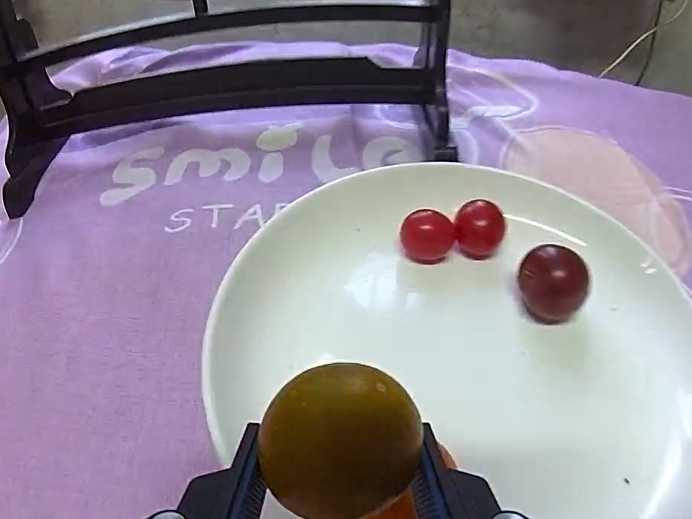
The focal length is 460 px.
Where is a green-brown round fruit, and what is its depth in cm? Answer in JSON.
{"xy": [341, 434], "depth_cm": 9.4}
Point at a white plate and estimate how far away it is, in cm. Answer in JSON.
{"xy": [592, 424], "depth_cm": 19.6}
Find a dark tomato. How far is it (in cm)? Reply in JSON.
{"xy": [554, 278], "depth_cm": 21.2}
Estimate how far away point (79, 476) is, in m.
0.185
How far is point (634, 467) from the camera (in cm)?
17.8
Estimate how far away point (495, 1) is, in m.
0.749
